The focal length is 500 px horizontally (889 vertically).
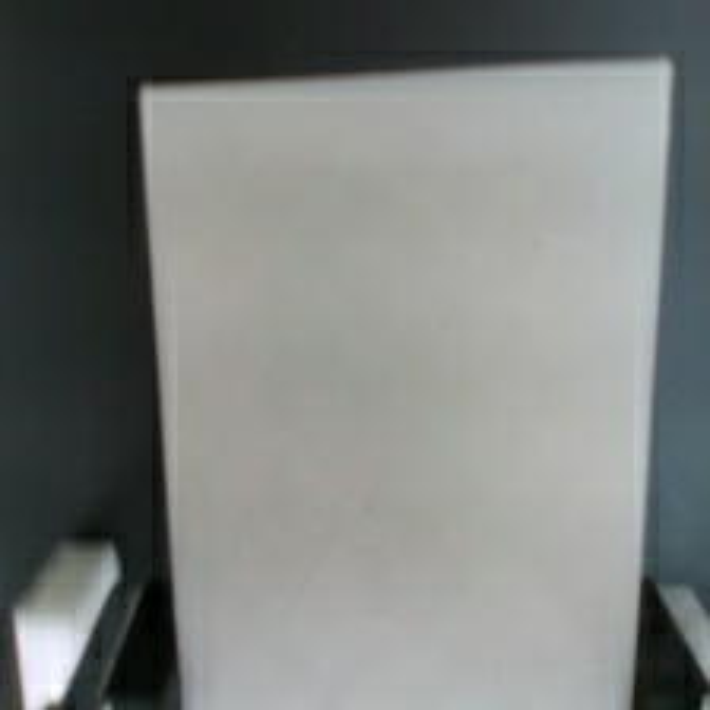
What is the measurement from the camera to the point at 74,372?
161 millimetres

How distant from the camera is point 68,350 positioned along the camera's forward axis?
6.29 inches

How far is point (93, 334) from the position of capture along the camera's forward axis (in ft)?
0.52

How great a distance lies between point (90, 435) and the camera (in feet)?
0.54

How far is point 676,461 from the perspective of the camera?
165mm

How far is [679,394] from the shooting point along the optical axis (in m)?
0.16

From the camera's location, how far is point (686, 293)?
156 mm

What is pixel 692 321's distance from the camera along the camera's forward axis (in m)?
0.16
